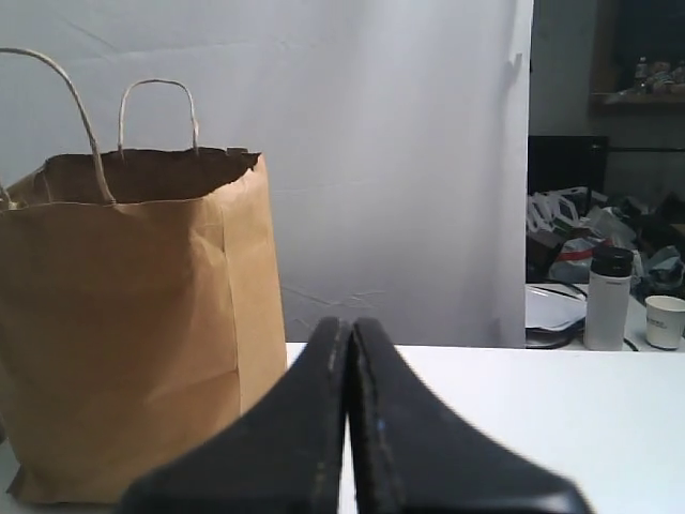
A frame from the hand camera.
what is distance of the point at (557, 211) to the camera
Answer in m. about 3.616m
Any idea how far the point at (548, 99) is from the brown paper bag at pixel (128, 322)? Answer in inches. about 151.2in
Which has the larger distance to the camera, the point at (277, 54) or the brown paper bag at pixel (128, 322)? the point at (277, 54)
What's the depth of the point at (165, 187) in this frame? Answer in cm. about 50.2cm
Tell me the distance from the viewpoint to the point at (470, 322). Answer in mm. about 932mm
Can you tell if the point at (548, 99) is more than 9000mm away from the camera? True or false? false
